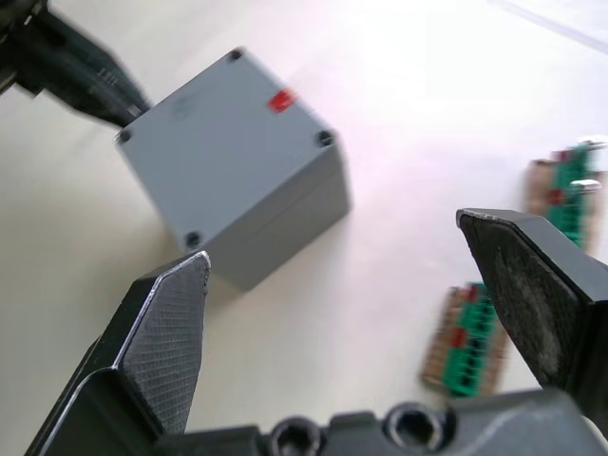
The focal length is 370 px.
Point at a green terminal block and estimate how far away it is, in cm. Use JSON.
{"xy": [471, 339], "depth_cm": 14.5}
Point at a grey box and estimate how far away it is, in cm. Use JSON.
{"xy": [243, 180], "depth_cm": 13.8}
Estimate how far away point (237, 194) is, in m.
0.135
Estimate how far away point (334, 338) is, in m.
0.162
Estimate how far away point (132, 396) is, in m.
0.060
